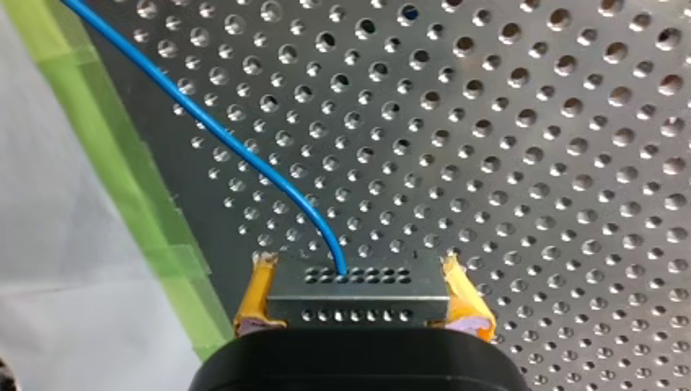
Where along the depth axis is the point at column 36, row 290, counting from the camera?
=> 399 mm
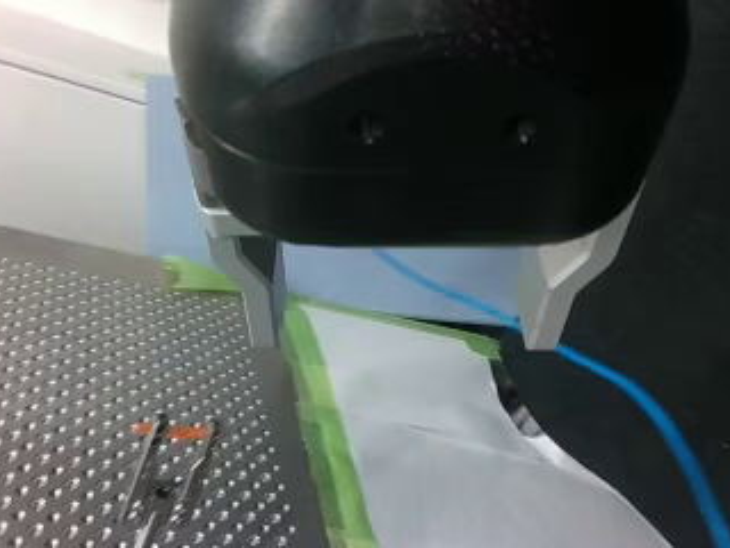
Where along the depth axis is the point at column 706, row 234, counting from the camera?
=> 714 mm
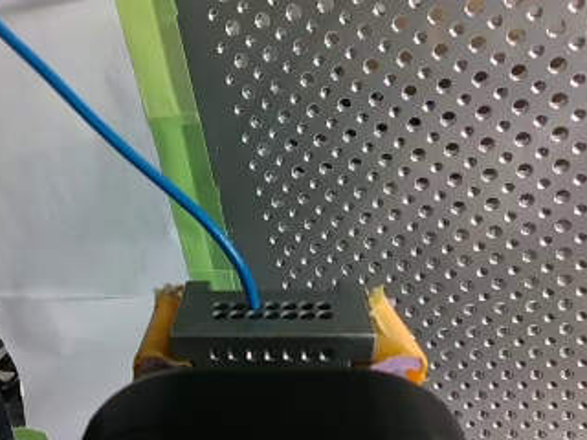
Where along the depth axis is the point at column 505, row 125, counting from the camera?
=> 345 mm
